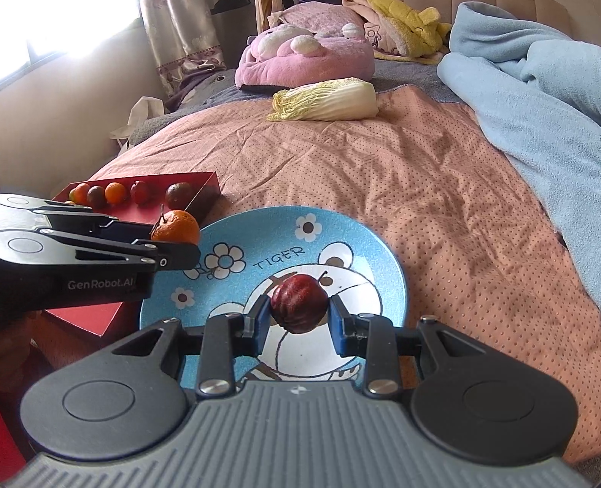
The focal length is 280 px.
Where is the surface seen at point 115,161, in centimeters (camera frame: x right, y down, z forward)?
(-39.0, -17.0, 48.7)

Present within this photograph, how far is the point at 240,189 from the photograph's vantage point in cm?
34.3

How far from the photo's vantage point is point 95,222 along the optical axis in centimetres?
16.1

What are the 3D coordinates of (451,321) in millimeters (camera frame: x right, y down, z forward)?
(114, 59, 187)

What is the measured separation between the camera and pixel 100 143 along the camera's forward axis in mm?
1135

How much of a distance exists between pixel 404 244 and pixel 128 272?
0.687 feet

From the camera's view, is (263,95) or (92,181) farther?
(263,95)

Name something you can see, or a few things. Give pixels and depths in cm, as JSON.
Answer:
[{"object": "dark red fruit", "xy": [298, 309], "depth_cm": 13.1}]

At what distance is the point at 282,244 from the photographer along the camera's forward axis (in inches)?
10.81

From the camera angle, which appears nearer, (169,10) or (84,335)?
(84,335)

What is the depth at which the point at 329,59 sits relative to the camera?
506mm

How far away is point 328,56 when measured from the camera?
0.505m

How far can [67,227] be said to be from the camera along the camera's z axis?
142 mm

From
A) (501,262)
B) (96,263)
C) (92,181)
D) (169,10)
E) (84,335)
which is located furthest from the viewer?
(169,10)

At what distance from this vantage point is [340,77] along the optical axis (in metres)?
0.533

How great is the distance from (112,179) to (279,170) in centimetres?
26.7

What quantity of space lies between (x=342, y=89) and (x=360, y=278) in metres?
0.351

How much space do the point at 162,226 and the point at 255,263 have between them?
101mm
